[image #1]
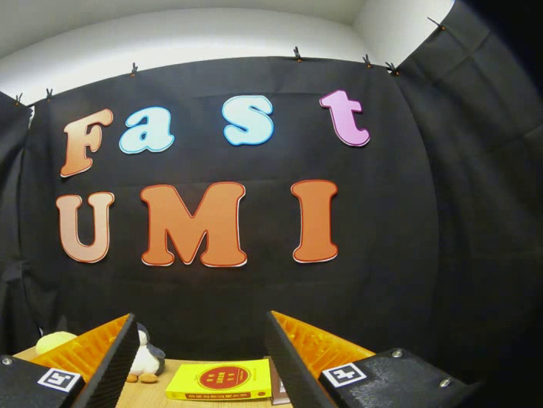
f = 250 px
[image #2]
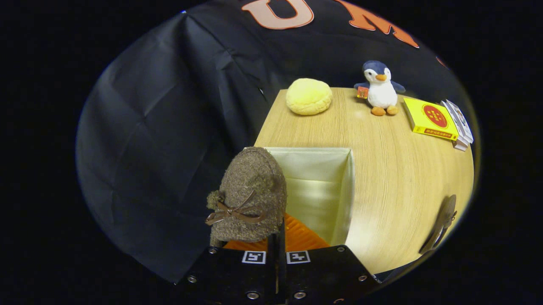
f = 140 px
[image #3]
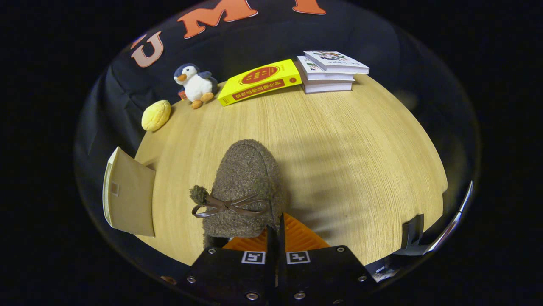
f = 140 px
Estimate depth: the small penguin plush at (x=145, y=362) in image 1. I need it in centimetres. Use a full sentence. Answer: Relative to the camera, the small penguin plush at (x=145, y=362) in image 1 sits at a depth of 48.5 cm.
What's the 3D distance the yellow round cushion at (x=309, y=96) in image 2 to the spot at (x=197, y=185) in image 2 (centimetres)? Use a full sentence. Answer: The distance from the yellow round cushion at (x=309, y=96) in image 2 to the spot at (x=197, y=185) in image 2 is 68.3 cm.
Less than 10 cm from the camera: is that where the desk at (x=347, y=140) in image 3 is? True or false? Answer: false
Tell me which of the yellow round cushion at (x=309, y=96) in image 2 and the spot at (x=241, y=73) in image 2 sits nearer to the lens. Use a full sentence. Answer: Of the yellow round cushion at (x=309, y=96) in image 2 and the spot at (x=241, y=73) in image 2, the shallower in depth is the yellow round cushion at (x=309, y=96) in image 2.
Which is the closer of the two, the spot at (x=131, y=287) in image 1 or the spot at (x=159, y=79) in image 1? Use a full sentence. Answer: Out of the spot at (x=131, y=287) in image 1 and the spot at (x=159, y=79) in image 1, closest to the camera is the spot at (x=131, y=287) in image 1.
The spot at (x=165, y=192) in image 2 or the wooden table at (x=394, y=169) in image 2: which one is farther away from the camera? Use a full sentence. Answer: Of the two, the spot at (x=165, y=192) in image 2 and the wooden table at (x=394, y=169) in image 2, the farther is the spot at (x=165, y=192) in image 2.
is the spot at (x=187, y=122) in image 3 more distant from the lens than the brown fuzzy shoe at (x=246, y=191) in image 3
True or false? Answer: true
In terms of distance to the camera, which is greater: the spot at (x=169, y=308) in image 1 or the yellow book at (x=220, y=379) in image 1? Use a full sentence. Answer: As for the spot at (x=169, y=308) in image 1 and the yellow book at (x=220, y=379) in image 1, the farther away is the spot at (x=169, y=308) in image 1.
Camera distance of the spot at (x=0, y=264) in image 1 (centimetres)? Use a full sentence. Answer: Seen from the camera, the spot at (x=0, y=264) in image 1 lies at a depth of 57.9 cm.
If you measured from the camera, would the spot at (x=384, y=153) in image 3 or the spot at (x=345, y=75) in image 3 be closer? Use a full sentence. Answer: Comparing the spot at (x=384, y=153) in image 3 and the spot at (x=345, y=75) in image 3, the smaller distance from the camera belongs to the spot at (x=384, y=153) in image 3.
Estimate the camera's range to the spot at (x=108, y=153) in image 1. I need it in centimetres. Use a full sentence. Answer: The depth of the spot at (x=108, y=153) in image 1 is 82.6 cm.
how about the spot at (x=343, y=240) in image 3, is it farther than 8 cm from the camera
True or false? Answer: true
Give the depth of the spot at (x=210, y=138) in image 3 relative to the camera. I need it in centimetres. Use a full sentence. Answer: The range from the camera to the spot at (x=210, y=138) in image 3 is 33.3 cm.
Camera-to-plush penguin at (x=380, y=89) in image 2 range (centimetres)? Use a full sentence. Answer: The camera's distance to the plush penguin at (x=380, y=89) in image 2 comes out to 30.2 cm.
